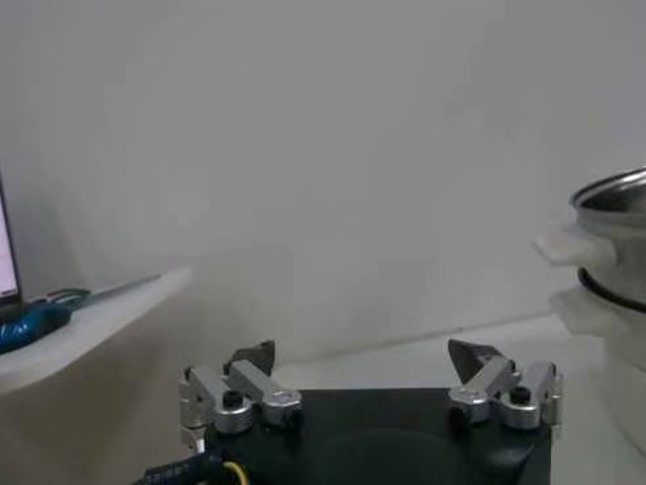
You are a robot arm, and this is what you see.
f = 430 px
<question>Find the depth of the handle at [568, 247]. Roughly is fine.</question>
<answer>Approx. 0.35m.</answer>
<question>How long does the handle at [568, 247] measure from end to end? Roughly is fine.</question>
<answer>Approx. 0.06m.</answer>
